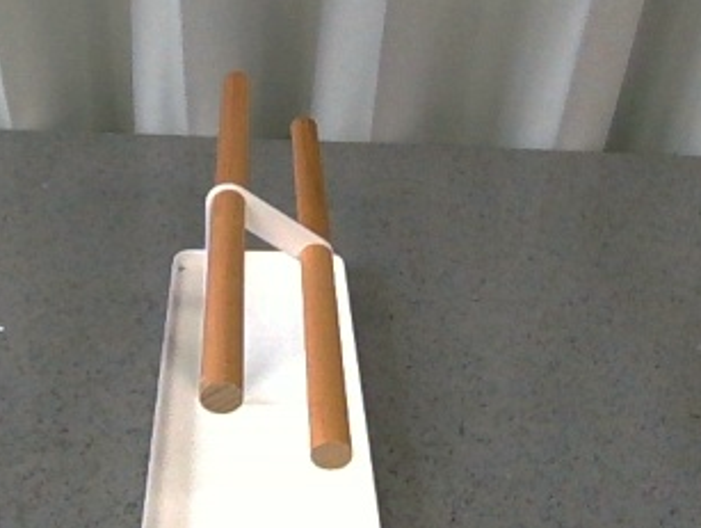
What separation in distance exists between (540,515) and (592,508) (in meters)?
0.03

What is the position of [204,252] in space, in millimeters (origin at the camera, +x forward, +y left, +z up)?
(586, 95, 8)

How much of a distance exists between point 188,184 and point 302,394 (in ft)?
0.79

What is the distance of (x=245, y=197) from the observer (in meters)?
0.39

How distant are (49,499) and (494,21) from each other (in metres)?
0.48

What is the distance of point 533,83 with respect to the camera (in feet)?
2.40

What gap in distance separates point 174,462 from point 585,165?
450 mm

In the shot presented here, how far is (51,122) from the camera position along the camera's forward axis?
0.72m

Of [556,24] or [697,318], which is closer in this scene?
[697,318]

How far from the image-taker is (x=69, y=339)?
1.677 feet

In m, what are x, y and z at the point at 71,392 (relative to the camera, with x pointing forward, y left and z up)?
(0.477, 0.148, -0.067)

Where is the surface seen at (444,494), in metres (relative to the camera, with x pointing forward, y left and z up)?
(0.449, -0.044, -0.109)

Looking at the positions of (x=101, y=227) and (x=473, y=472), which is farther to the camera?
(x=101, y=227)

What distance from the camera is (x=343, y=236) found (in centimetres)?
63.2

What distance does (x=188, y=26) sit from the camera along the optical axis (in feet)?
2.14

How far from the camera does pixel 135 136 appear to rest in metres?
0.73

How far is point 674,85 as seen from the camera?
76.4 centimetres

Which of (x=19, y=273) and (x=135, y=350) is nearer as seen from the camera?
(x=135, y=350)

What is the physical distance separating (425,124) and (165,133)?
0.21m

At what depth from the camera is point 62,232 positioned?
0.60 m

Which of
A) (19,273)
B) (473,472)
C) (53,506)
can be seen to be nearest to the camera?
(53,506)

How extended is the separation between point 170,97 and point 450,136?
237 mm

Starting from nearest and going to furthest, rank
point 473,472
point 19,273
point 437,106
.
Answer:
1. point 473,472
2. point 19,273
3. point 437,106
